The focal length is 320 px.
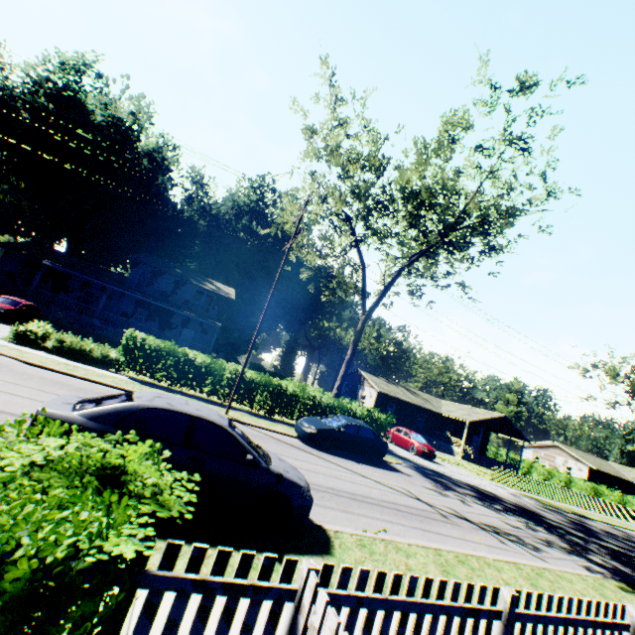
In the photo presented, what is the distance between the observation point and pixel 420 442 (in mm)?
25625

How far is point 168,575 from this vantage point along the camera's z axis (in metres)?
2.31

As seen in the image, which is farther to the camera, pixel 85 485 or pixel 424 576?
pixel 424 576

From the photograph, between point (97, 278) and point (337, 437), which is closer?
point (337, 437)

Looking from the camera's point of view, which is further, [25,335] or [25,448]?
[25,335]

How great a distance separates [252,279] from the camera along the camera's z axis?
55.1m

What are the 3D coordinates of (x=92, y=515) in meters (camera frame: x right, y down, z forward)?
(-1.23, 1.09, 1.74)

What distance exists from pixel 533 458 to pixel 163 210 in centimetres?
7316

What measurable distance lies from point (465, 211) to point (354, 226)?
25.0 ft

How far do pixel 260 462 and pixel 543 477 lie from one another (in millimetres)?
53044

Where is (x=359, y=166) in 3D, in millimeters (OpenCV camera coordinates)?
(2384, -8556, 17953)

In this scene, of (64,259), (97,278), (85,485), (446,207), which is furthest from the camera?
(64,259)

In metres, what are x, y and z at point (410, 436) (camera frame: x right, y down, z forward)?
(7.65, 9.77, 26.17)

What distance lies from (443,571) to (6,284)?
131ft

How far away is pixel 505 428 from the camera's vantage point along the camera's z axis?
40.2 meters

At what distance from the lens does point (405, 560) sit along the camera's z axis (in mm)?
6207

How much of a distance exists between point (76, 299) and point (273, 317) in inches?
1340

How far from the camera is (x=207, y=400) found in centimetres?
1692

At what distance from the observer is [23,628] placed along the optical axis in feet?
4.83

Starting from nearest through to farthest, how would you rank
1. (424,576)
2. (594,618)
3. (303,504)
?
(424,576), (594,618), (303,504)

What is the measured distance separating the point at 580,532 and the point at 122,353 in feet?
82.6

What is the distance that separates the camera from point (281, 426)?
16.7 m

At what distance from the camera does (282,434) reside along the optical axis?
49.8ft
